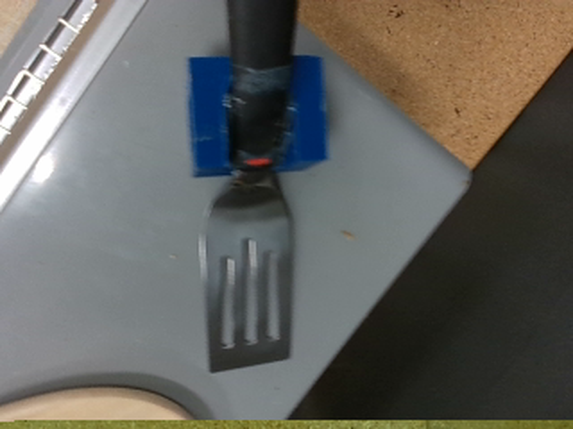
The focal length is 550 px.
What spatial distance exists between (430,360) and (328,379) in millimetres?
115

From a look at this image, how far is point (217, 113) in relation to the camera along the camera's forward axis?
0.639 feet

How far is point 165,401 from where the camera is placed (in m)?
0.260

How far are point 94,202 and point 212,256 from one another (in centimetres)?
5.7

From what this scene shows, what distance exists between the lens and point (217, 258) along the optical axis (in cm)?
25.6

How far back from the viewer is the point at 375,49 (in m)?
0.498

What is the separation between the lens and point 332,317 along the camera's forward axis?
283mm

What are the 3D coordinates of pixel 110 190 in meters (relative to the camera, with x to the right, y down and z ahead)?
(-0.080, -0.009, 0.237)

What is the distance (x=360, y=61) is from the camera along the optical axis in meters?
0.497

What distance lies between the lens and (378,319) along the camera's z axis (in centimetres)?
51.9

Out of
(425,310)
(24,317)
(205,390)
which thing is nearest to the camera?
(24,317)

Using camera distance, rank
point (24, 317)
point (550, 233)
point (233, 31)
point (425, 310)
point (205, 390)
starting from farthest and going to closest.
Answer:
1. point (425, 310)
2. point (550, 233)
3. point (205, 390)
4. point (24, 317)
5. point (233, 31)

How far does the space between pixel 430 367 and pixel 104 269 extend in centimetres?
29.7

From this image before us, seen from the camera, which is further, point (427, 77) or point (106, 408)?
point (427, 77)

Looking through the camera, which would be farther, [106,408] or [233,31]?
[106,408]

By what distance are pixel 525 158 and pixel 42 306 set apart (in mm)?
425

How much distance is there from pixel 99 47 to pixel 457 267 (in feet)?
1.192

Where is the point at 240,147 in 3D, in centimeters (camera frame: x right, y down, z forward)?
(-2.0, -2.4, 20.6)

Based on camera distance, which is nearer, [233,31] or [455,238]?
[233,31]

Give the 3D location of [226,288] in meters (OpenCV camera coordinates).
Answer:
(-0.033, 0.037, 0.262)

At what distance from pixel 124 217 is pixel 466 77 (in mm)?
396

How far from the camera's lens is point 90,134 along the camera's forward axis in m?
0.229

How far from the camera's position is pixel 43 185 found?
0.231 meters
